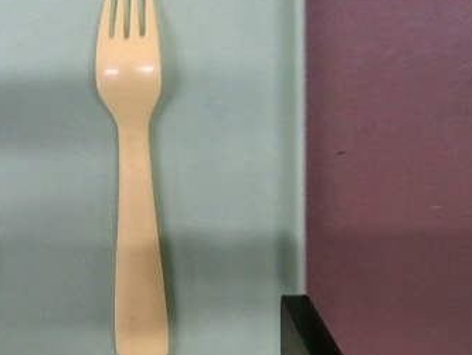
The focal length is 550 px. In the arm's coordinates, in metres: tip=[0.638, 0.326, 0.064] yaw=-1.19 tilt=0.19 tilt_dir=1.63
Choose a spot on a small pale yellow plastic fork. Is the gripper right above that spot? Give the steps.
Small pale yellow plastic fork: at (135, 176)
Going straight down, the gripper lands at: (153, 248)
Error right in the picture ≈ -0.007 m
Error up in the picture ≈ 0.029 m
Picture right, in the arm's axes = (cos(yaw), sin(yaw)) = (cos(-1.19), sin(-1.19)) = (0.372, -0.928)
Picture up, in the arm's axes = (-sin(yaw), cos(yaw)) = (0.928, 0.372)
Move = error right × picture right + error up × picture up = -0.007 × (0.372, -0.928) + 0.029 × (0.928, 0.372) = (0.024, 0.017) m
Goal = tip + move = (0.638, 0.326) + (0.024, 0.017) = (0.662, 0.343) m
Distance to move = √(0.024² + 0.017²) = 0.029 m
Lined up (within 0.02 m)? 0.029 ≥ 0.02, so no
